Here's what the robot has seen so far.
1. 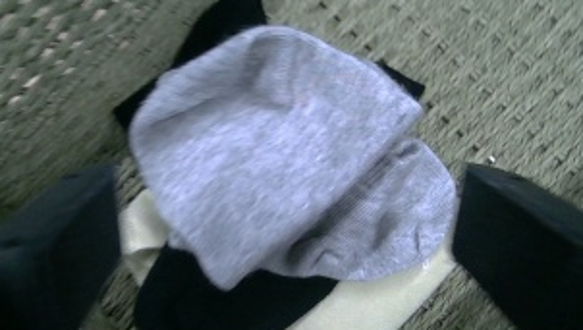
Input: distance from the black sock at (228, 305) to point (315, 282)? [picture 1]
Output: Measured point to point, the black sock at (228, 305) and point (315, 282) are 3.8 cm apart.
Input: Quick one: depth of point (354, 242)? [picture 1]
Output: The camera is separated from point (354, 242) by 17.7 cm.
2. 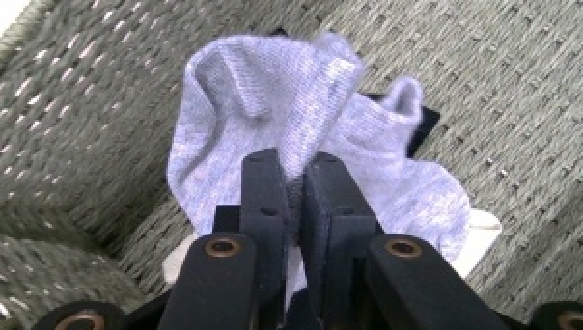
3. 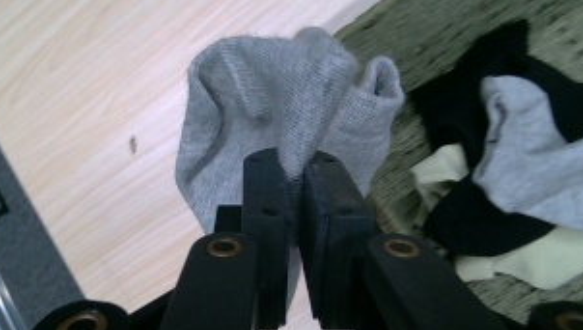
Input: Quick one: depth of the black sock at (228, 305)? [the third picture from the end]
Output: The camera sees the black sock at (228, 305) at a depth of 16.2 cm.
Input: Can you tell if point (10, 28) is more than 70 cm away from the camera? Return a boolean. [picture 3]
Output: False
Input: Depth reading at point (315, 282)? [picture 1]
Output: Point (315, 282) has a depth from the camera of 17.6 cm.
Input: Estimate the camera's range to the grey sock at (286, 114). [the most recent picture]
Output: The grey sock at (286, 114) is at a depth of 12.5 cm.
